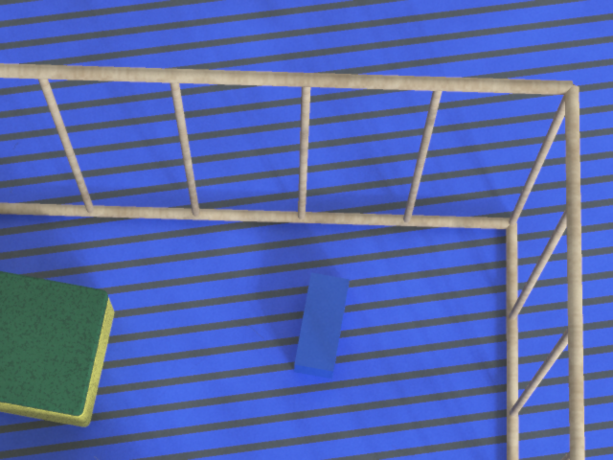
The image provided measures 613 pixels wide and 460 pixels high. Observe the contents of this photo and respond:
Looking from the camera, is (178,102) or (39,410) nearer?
(178,102)

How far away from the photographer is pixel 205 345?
82.9cm

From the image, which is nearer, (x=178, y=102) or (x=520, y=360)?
(x=178, y=102)

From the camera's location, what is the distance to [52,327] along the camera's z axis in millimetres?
794

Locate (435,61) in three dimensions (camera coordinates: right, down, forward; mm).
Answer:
(63, -82, 869)

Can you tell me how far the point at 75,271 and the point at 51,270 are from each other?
1.1 cm

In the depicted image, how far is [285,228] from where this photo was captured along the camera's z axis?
0.845 m

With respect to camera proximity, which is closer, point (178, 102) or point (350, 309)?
point (178, 102)

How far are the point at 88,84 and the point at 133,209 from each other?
0.228 ft

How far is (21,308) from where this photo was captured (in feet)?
2.611

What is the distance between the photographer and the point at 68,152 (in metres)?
0.753

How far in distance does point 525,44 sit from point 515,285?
0.124 meters

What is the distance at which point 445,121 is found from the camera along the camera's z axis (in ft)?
2.824

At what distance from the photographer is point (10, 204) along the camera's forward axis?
0.840m

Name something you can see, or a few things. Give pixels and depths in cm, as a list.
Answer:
- block (321, 325): 81.4 cm

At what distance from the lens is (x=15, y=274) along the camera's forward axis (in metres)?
0.801

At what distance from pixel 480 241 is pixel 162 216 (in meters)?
0.151

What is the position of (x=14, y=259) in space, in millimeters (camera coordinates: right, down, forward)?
(-138, 14, 839)
